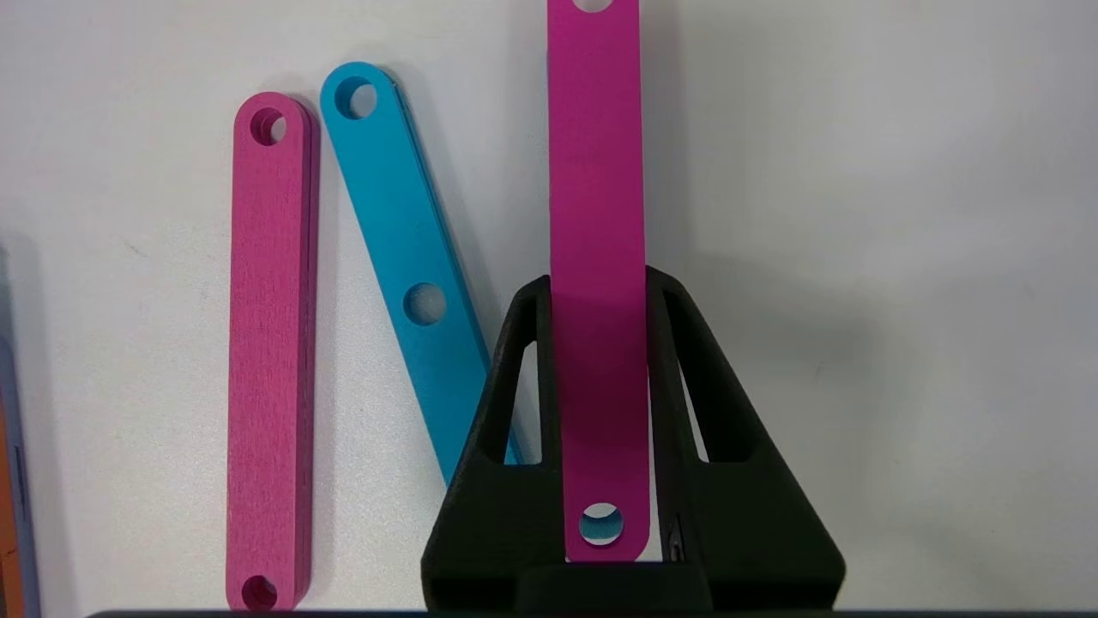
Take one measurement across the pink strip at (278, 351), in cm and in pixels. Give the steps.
Real size ≈ 2.0 cm
Edge pixels: (229, 350), (315, 352)
Apparent size = sqrt((315 - 229)^2 + (352 - 350)^2) = 86 px
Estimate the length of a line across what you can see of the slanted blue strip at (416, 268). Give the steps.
Real size ≈ 1.9 cm
Edge pixels: (378, 281), (456, 255)
Apparent size = sqrt((456 - 378)^2 + (281 - 255)^2) = 82 px
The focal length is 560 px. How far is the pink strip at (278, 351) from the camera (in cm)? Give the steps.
Distance from the camera = focal length * real size / apparent size = 560 * 2.0 / 86 = 13.0 cm
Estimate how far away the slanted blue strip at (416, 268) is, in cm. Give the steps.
Distance from the camera = focal length * real size / apparent size = 560 * 1.9 / 82 = 13.0 cm
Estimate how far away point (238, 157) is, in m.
0.133
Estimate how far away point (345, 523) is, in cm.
13.9
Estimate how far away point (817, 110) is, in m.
0.128
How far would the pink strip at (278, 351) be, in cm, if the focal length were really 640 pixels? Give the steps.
Distance from the camera = focal length * real size / apparent size = 640 * 2.0 / 86 = 14.9 cm
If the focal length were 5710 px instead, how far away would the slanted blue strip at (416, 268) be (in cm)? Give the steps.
Distance from the camera = focal length * real size / apparent size = 5710 * 1.9 / 82 = 132.3 cm
